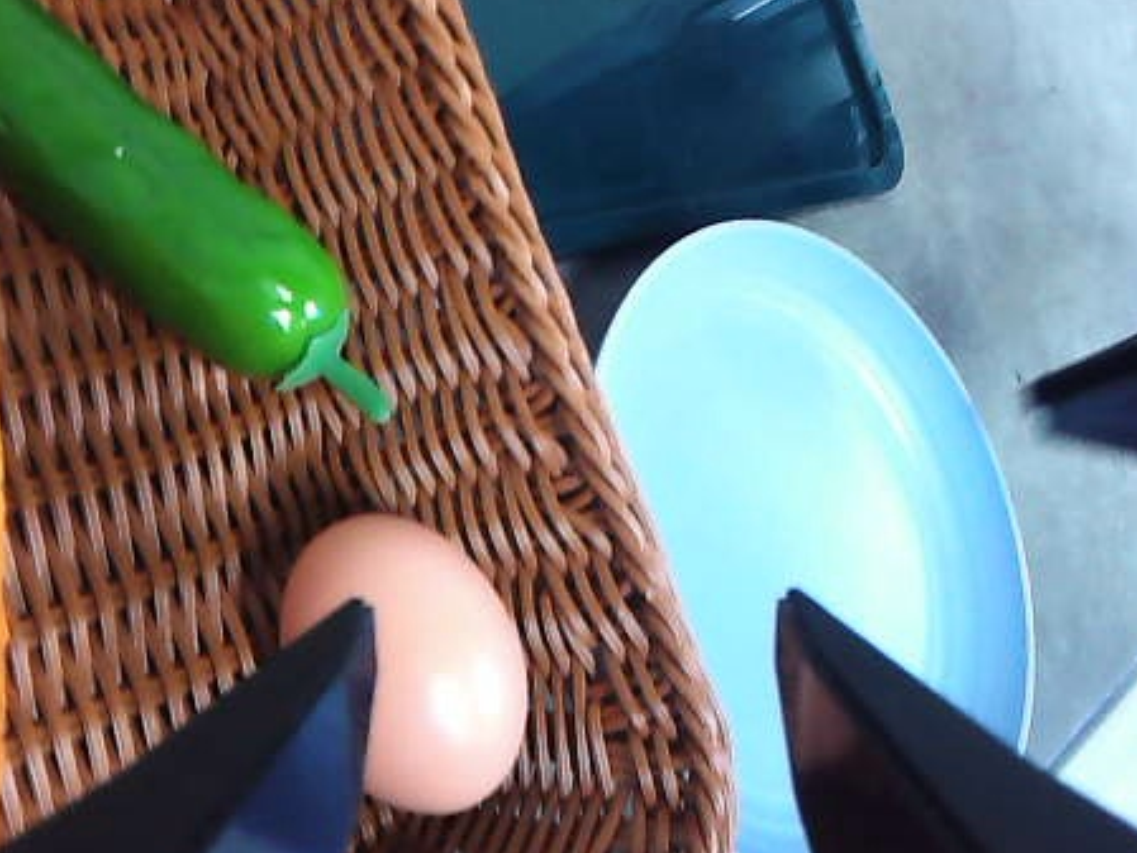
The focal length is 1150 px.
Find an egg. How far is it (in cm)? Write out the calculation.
Position in the image: (449, 664)
Opposite edges: (338, 522), (487, 792)
Size in pixels = √((487 − 338)² + (792 − 522)²) = 308 px
True size ≈ 6.0 cm
Depth = focal length × true size ÷ size in pixels = 1150 × 6.0 ÷ 308 = 22.4 cm
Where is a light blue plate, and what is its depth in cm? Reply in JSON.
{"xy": [809, 451], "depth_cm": 38.8}
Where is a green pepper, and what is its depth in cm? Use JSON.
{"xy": [208, 254], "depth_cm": 22.0}
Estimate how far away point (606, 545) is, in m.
0.24
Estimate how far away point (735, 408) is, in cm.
36.9
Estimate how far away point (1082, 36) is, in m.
0.66
